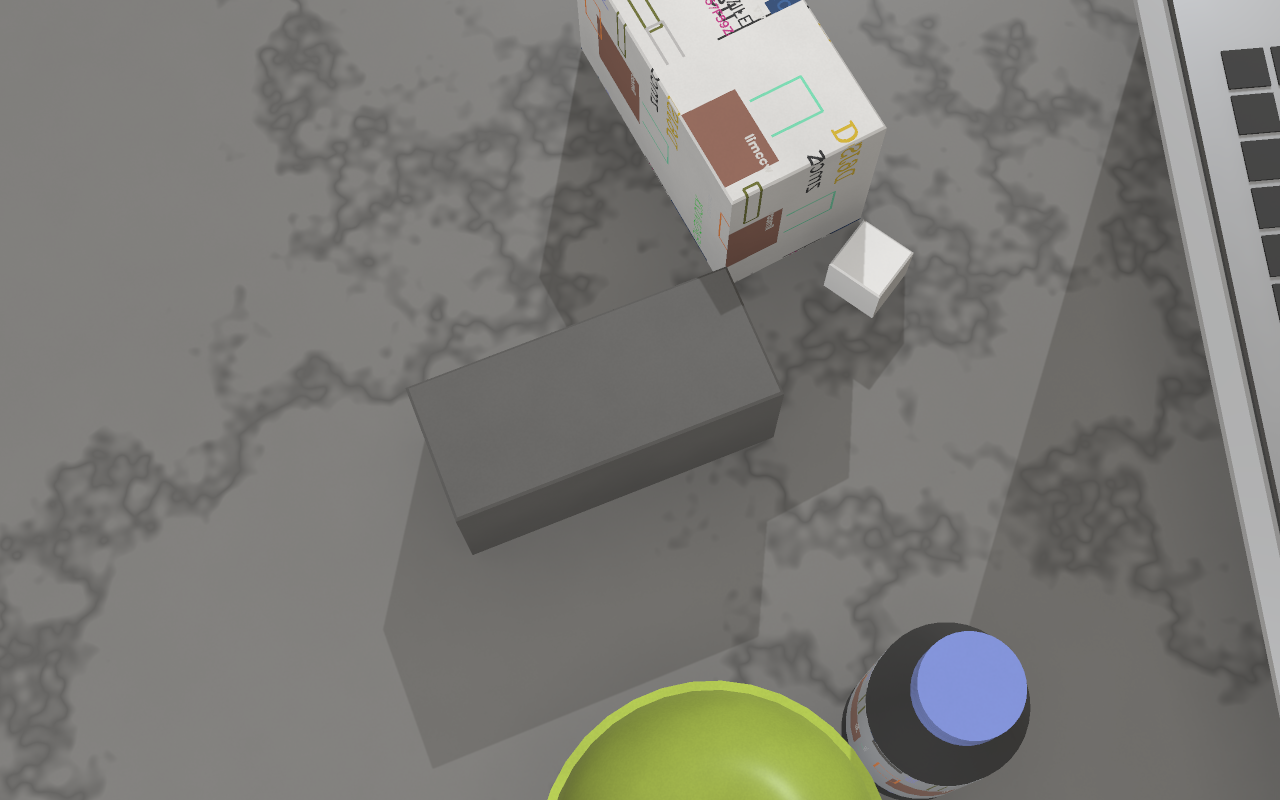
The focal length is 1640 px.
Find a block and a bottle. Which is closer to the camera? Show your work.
Block: pixel (598, 409), depth: about 53.8 cm
Bottle: pixel (938, 711), depth: about 44.7 cm
Compare the depths: 44.7 < 53.8
Closer: bottle
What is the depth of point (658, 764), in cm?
54.8
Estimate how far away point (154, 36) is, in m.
0.641
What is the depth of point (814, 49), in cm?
55.1
